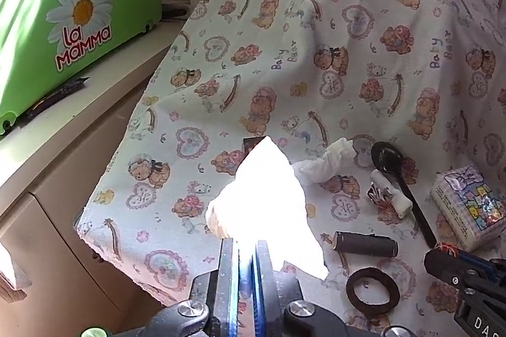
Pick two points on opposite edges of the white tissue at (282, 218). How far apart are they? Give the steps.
True size ~ 5.5 cm
Edges: (234, 180), (322, 250)
Apparent size = sqrt((322 - 234)**2 + (250 - 180)**2) = 112 px
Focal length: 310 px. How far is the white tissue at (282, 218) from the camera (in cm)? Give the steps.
Depth = focal length * true size / apparent size = 310 * 5.5 / 112 = 15.2 cm
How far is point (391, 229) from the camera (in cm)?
23.2
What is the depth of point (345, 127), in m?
0.294
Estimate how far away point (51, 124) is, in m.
0.291
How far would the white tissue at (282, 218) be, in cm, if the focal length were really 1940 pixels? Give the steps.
Depth = focal length * true size / apparent size = 1940 * 5.5 / 112 = 95.3 cm
